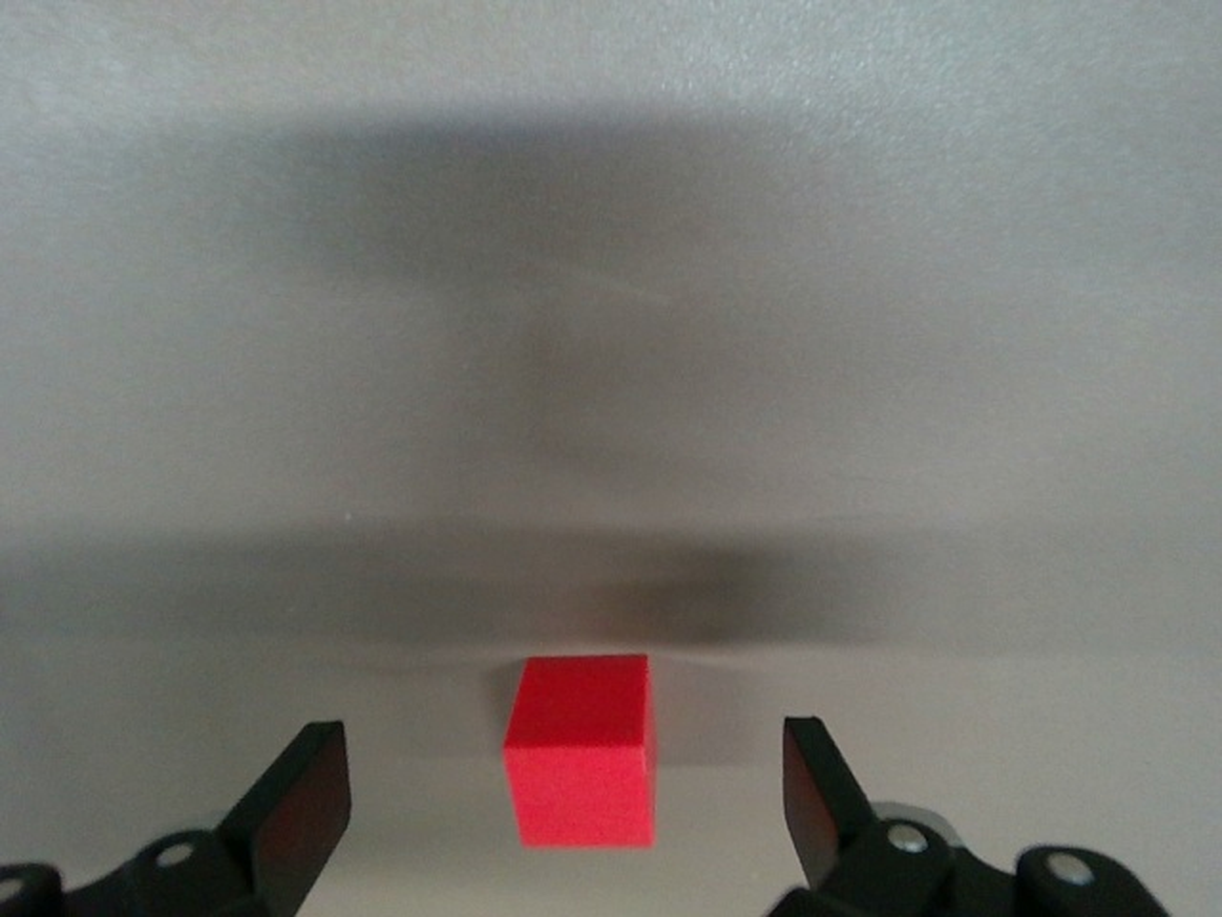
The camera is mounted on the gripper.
How wide is the red cube at (579, 740), for grasping purposes? Reply in plain English. Answer: Roughly 3.7 cm.
depth from camera for the red cube at (579, 740)
Reply in plain English. Answer: Close to 18.3 cm.
